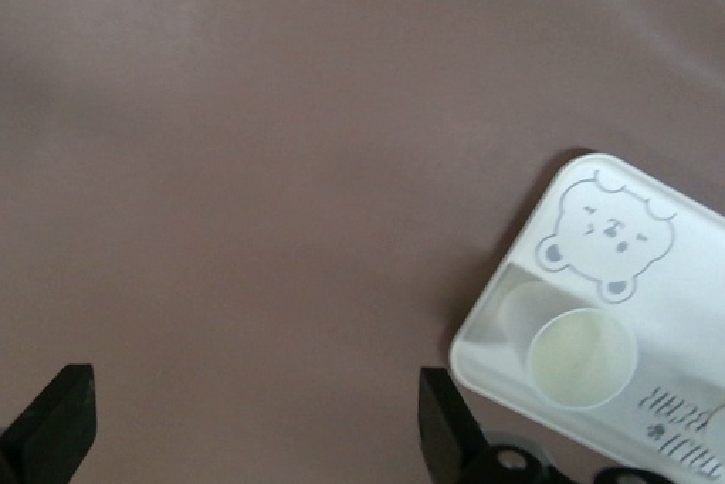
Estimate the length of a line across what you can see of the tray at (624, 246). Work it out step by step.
Actual size ≈ 22.7 cm
Edges: (585, 443), (702, 206)
Size in the image = √((702 - 585)² + (443 - 206)²) = 264 px
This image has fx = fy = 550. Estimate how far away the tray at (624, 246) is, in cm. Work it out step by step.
Depth = focal length × actual size / size in the image = 550 × 22.7 / 264 = 47.3 cm
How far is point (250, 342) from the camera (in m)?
0.469
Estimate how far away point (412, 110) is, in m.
0.431
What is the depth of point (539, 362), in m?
0.382
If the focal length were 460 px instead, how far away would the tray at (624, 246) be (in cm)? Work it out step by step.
Depth = focal length × actual size / size in the image = 460 × 22.7 / 264 = 39.6 cm
